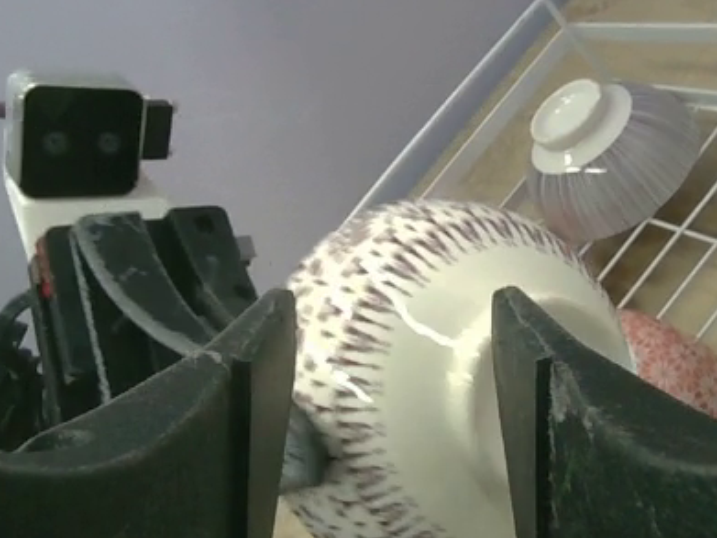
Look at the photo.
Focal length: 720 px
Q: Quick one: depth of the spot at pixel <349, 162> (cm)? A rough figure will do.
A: around 72 cm
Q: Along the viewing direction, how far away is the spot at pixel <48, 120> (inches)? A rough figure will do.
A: around 10 in
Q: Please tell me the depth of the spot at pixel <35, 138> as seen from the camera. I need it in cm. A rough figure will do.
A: around 24 cm
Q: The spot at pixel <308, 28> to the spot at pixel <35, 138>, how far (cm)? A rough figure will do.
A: around 47 cm
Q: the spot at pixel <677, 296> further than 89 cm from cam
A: no
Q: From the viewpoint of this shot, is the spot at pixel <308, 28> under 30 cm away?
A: no
